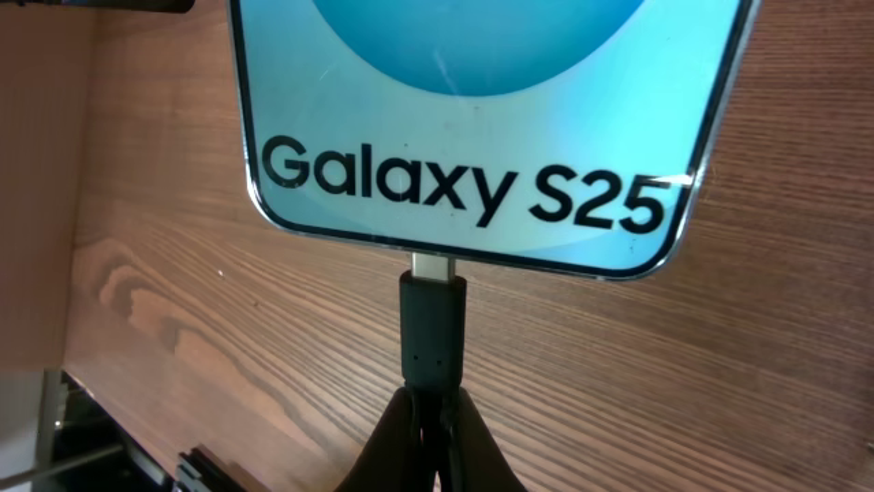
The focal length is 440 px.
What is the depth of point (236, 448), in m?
0.446
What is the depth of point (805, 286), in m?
0.205
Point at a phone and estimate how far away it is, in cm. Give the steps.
Position in the image: (484, 130)
Edges: (245, 140), (713, 140)
Apparent span = 713 - 245 = 468 px
Actual span ≈ 7.0 cm
Distance = focal length · actual span / apparent span = 440 · 7.0 / 468 = 6.6 cm
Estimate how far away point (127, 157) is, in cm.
58.9
